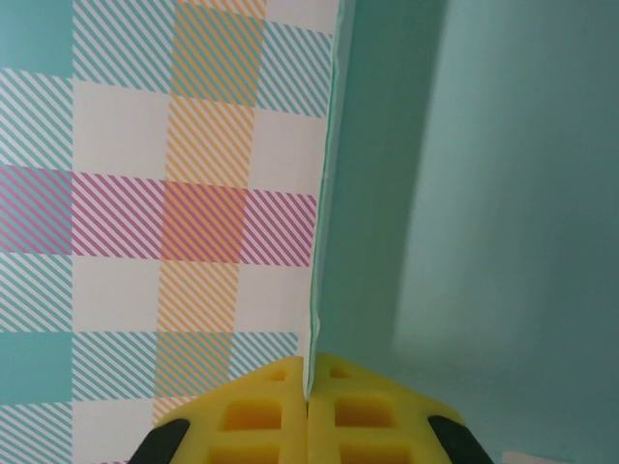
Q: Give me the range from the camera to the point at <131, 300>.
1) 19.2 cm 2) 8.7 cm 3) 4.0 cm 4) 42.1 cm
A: 4) 42.1 cm
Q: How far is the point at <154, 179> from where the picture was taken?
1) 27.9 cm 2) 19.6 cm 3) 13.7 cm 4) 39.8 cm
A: 4) 39.8 cm
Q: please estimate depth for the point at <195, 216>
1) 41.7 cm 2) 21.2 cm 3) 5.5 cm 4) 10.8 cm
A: 1) 41.7 cm
